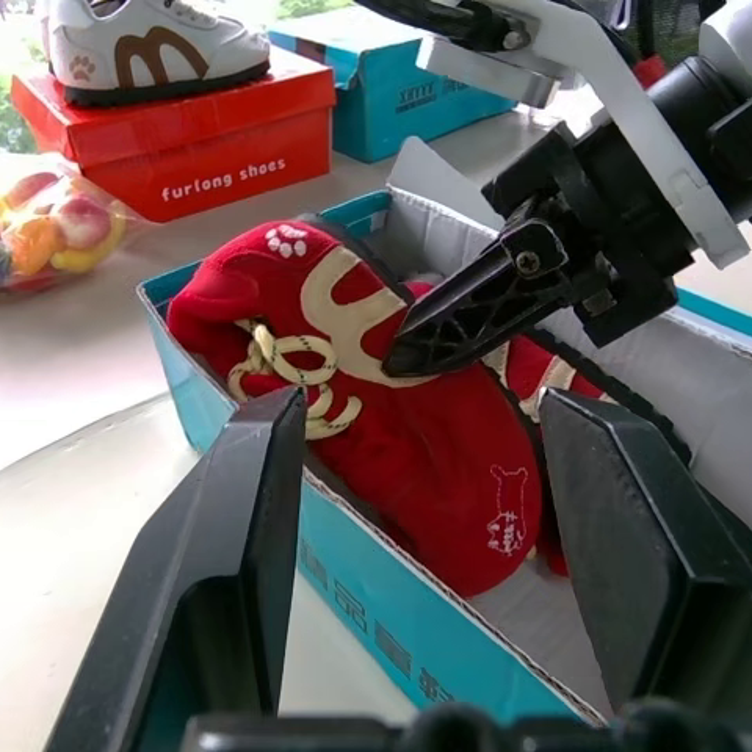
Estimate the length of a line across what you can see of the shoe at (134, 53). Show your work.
Real size ≈ 14.0 cm
Opposite edges: (49, 53), (268, 53)
Size in the image = 268 - 49 = 219 px
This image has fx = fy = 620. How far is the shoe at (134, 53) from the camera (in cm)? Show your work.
Depth = focal length · real size / size in the image = 620 · 14.0 / 219 = 39.6 cm
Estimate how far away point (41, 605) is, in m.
0.219
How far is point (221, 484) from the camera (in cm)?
7.0
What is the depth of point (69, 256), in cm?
33.6
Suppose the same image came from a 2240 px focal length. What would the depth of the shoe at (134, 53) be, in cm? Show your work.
Depth = focal length · real size / size in the image = 2240 · 14.0 / 219 = 143.2 cm
